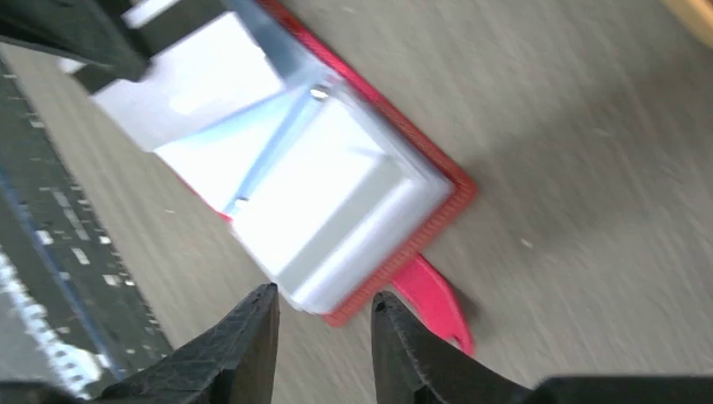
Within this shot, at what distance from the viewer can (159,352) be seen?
1.045ft

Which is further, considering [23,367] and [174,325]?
[23,367]

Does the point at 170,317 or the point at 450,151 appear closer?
the point at 450,151

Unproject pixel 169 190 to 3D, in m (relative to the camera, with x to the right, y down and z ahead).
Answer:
(-0.105, -0.006, 0.278)

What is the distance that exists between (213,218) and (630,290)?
0.201m

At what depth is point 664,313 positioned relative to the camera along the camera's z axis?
0.650 feet

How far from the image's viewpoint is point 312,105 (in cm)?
21.7

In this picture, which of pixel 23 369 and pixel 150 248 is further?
pixel 23 369

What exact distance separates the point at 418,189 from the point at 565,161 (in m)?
0.057

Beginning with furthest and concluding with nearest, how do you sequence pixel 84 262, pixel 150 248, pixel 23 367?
pixel 23 367 → pixel 84 262 → pixel 150 248

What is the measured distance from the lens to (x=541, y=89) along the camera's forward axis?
19.5 centimetres

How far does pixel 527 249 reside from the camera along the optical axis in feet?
0.696

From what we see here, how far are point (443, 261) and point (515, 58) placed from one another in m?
0.089

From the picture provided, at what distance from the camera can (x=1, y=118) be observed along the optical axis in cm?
31.4

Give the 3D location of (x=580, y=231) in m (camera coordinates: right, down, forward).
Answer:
(0.088, 0.012, 0.202)

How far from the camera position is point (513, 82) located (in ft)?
0.650

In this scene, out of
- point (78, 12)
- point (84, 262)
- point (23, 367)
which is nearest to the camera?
point (78, 12)

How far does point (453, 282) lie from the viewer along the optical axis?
228 mm

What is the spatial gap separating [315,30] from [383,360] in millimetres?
155

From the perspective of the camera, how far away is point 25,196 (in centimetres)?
32.6

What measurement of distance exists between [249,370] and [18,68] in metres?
0.293

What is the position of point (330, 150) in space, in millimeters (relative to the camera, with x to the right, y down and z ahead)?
(-11, -21, 216)

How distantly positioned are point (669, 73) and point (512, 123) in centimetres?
5.3
